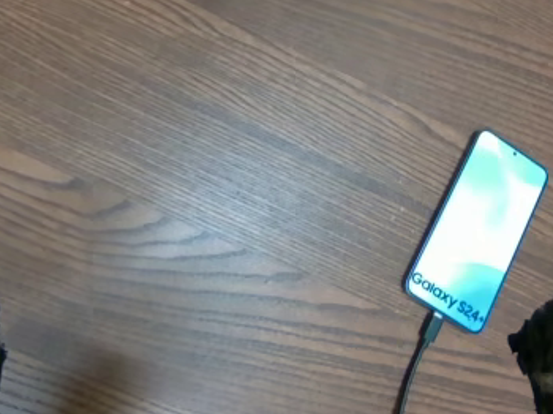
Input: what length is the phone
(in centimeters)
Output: roughly 15.4 cm
